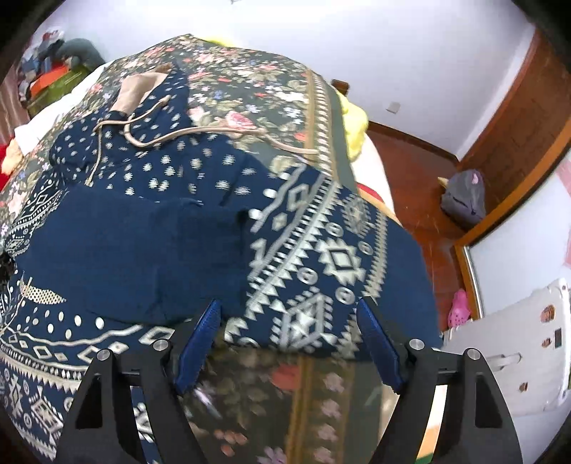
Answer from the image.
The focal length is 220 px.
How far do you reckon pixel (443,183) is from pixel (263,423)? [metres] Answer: approx. 1.649 metres
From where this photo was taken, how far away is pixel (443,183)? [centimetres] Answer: approx. 120.8 centimetres
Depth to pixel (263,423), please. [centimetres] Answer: approx. 9.8 centimetres
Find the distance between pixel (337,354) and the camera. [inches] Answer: approx. 4.8 inches
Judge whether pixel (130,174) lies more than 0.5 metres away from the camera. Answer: no
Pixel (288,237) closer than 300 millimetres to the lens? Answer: yes
